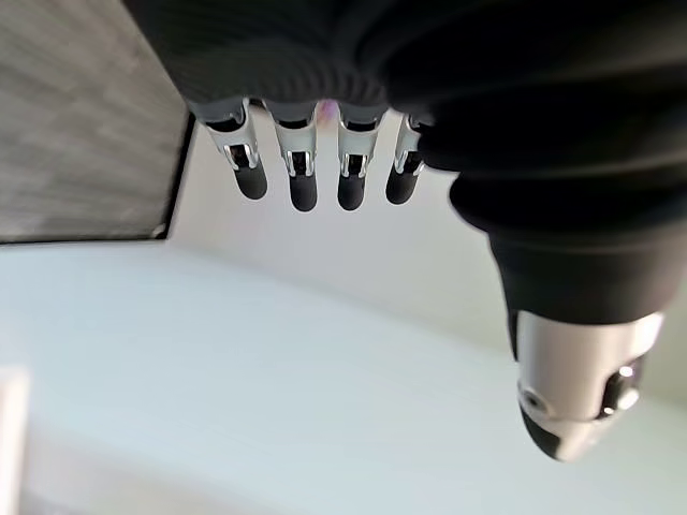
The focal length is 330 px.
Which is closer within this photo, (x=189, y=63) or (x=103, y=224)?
(x=189, y=63)

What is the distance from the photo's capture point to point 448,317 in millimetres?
1183

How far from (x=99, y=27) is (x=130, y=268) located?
22.93 inches

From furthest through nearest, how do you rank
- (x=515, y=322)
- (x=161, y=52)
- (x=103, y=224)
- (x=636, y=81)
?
(x=103, y=224) > (x=515, y=322) > (x=161, y=52) > (x=636, y=81)

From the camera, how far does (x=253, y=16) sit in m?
0.060

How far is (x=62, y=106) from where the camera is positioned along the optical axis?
76.8cm

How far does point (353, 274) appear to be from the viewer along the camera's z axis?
122.1 centimetres

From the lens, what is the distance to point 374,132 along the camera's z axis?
134 millimetres

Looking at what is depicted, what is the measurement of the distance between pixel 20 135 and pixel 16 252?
0.252 meters

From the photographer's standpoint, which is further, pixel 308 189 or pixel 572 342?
pixel 308 189

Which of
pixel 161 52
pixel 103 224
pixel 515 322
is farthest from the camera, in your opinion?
pixel 103 224

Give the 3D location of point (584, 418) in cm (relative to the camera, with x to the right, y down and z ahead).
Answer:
(6.7, 4.1, 9.7)

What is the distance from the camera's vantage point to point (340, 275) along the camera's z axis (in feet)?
4.024

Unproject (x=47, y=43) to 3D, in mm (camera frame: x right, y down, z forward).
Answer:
(-638, -492, 698)

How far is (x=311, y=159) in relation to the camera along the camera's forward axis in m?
0.153

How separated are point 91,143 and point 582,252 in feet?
3.677

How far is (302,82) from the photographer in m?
0.072

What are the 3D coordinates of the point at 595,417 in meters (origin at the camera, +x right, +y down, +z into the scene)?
(0.070, 0.041, 0.096)

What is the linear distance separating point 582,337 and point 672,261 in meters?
0.024

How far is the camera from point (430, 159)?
0.069 metres

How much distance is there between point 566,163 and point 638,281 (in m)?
0.033

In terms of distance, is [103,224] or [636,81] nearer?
[636,81]

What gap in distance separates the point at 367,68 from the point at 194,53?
0.120ft
